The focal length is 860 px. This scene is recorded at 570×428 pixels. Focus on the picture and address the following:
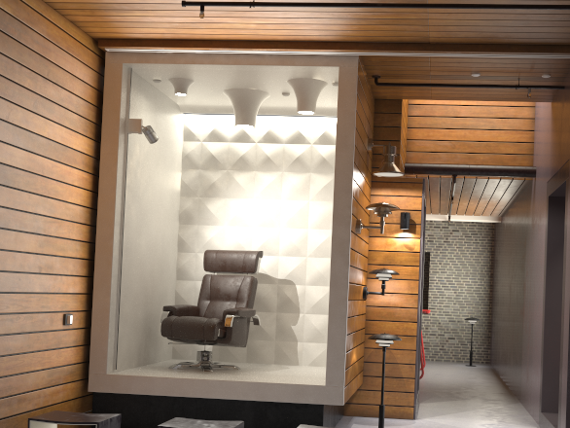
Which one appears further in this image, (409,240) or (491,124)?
(491,124)

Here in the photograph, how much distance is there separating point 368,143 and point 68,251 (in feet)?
9.26

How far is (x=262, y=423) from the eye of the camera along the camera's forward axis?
22.1 ft

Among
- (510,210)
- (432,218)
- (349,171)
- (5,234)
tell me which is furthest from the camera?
(432,218)

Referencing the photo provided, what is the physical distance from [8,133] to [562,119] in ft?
14.5

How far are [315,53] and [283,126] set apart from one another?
6.14 ft

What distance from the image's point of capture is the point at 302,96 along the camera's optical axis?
23.6 ft

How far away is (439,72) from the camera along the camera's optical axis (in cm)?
724

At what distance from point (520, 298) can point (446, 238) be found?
18.7 feet

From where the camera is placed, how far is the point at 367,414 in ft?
26.6

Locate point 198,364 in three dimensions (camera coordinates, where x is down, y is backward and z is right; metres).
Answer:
(1.31, -7.54, -0.75)

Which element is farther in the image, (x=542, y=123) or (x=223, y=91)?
(x=542, y=123)

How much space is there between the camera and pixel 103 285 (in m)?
6.87

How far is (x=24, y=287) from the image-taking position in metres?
5.86

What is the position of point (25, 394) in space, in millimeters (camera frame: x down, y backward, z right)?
(1216, -5888, -1736)

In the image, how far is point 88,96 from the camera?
269 inches

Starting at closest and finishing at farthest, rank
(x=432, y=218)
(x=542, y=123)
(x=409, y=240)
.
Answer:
(x=409, y=240), (x=542, y=123), (x=432, y=218)

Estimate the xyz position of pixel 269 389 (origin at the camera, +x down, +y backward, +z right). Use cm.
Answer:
(134, -656, -12)

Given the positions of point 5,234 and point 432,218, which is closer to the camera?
point 5,234

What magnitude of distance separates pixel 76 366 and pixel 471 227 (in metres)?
10.5

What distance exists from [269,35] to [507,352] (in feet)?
22.9

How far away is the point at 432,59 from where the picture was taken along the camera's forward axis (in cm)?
688

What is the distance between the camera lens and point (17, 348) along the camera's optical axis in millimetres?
5765
